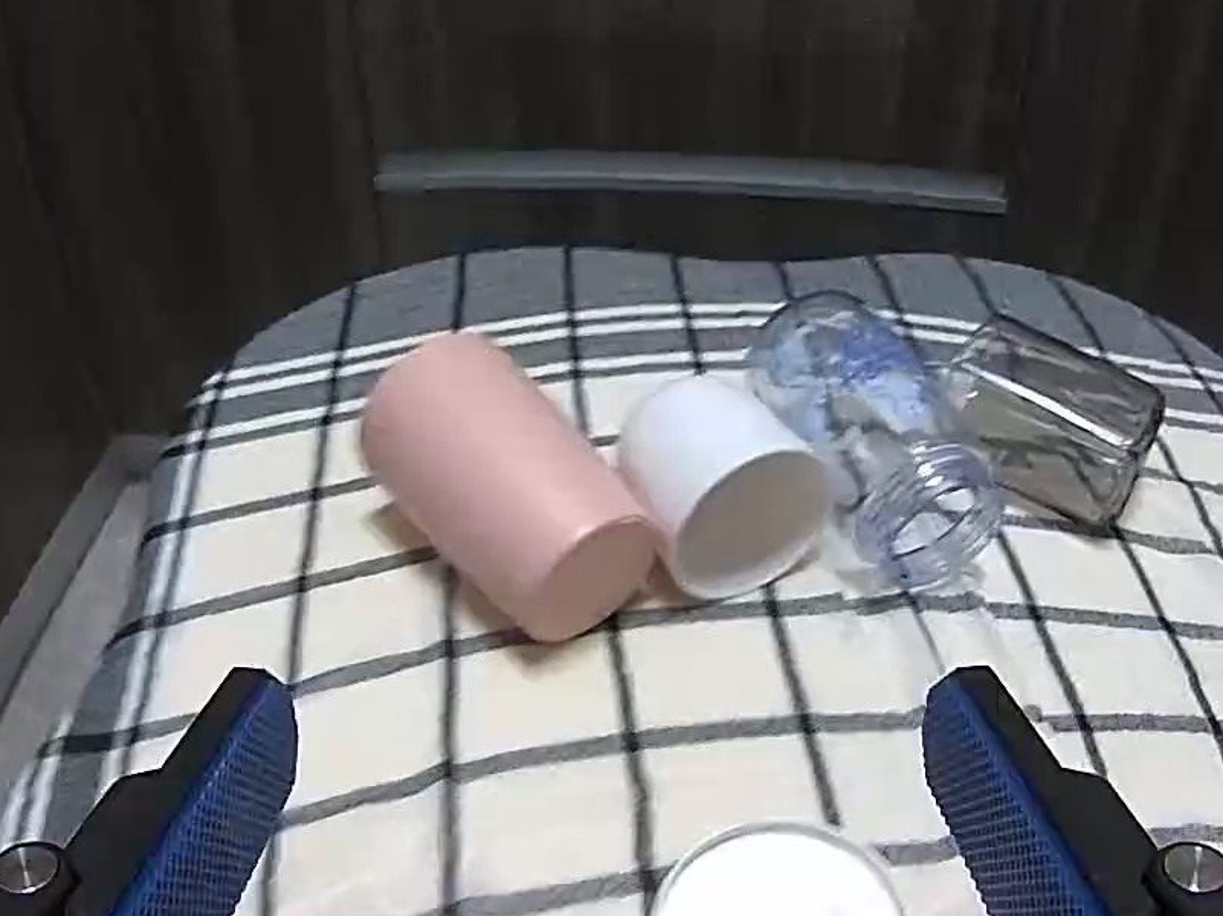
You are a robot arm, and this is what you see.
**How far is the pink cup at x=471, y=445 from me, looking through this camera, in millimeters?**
322

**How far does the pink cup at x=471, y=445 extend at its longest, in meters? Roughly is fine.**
0.12

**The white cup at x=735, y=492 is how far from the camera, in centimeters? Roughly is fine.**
32

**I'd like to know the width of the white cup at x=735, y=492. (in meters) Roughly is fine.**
0.06

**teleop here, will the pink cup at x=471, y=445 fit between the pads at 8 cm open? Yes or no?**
Yes.

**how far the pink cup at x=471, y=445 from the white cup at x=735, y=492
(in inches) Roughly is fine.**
4

